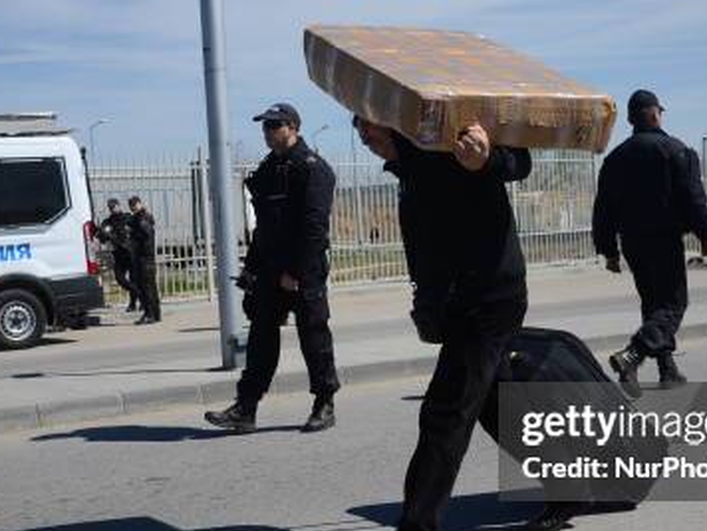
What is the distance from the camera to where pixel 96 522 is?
5.09m

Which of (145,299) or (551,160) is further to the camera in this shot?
(551,160)

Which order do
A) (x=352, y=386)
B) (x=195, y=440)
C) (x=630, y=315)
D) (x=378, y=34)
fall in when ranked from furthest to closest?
1. (x=630, y=315)
2. (x=352, y=386)
3. (x=195, y=440)
4. (x=378, y=34)

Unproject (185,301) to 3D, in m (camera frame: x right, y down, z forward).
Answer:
(-2.66, 0.57, 18.01)

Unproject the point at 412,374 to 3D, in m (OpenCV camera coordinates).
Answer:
(0.47, 0.88, 9.11)

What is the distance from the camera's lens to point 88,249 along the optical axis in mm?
13505

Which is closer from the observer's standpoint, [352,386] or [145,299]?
[352,386]

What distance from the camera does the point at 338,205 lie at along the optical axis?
19130 millimetres

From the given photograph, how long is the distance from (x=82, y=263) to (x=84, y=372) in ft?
13.2

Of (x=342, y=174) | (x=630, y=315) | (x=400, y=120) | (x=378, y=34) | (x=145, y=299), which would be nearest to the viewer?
(x=400, y=120)

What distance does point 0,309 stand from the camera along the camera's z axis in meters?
12.9

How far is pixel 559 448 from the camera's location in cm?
454

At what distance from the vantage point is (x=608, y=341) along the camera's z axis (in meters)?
10.3

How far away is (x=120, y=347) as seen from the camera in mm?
12854

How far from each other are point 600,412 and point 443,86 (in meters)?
1.65

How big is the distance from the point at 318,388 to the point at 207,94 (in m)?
3.40

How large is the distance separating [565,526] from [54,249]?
32.2ft

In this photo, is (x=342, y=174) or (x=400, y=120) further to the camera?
(x=342, y=174)

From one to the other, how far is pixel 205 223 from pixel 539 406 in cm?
1363

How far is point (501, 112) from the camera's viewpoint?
149 inches

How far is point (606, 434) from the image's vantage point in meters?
4.61

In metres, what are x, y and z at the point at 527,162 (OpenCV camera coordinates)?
(0.62, -0.37, 4.01)

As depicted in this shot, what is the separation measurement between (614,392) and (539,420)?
401 millimetres
